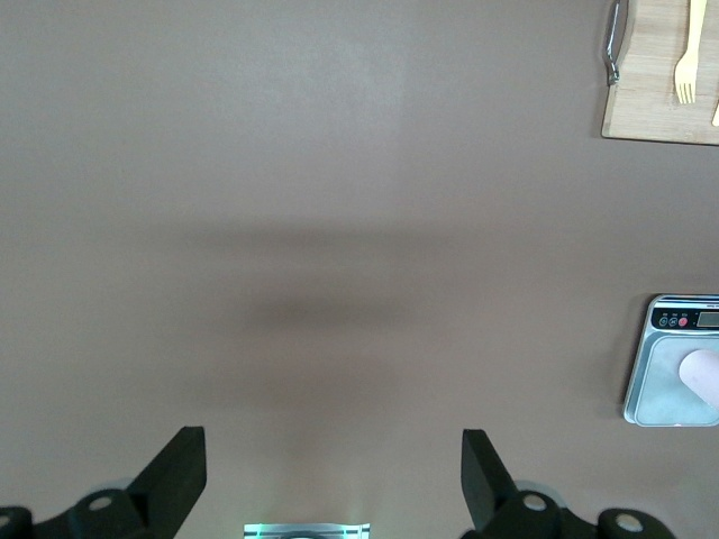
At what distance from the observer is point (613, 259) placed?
0.59m

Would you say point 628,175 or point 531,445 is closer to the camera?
point 628,175

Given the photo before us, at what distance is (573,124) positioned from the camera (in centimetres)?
53.2

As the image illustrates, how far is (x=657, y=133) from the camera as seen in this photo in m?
0.54

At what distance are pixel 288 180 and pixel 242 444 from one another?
377 mm

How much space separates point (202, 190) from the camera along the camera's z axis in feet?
1.70

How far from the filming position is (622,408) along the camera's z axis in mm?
657

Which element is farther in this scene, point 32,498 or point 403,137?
point 32,498

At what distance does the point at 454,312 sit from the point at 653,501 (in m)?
0.50

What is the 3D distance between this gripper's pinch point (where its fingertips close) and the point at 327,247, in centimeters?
39.8

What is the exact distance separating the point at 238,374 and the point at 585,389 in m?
0.50

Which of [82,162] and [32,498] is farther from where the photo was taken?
[32,498]

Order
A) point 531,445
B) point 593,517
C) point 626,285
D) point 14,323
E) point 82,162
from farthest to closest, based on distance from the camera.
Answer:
point 593,517 > point 531,445 > point 626,285 > point 14,323 > point 82,162

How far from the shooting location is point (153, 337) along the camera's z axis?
1.845 ft

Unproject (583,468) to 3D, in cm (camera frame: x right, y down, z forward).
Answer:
(34.9, 30.8, 68.3)

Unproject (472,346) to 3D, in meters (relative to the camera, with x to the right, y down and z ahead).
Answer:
(0.152, 0.100, 0.606)

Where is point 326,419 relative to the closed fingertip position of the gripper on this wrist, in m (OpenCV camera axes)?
(-0.042, 0.144, 0.454)

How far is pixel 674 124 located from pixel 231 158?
1.794ft

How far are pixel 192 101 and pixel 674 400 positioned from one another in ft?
2.48

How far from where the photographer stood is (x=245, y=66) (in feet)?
1.59

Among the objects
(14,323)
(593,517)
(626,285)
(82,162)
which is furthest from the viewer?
(593,517)

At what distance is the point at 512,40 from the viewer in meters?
0.50

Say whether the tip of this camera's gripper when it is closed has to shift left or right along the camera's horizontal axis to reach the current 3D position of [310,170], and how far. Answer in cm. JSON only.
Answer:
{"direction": "left", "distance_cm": 5.2}

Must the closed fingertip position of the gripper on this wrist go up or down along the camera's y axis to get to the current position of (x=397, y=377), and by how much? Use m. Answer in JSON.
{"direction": "down", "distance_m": 0.083}

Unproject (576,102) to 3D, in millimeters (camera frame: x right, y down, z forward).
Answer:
(260, -209, 526)

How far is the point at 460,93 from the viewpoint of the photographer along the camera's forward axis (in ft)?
1.68

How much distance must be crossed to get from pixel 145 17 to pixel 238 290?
319mm
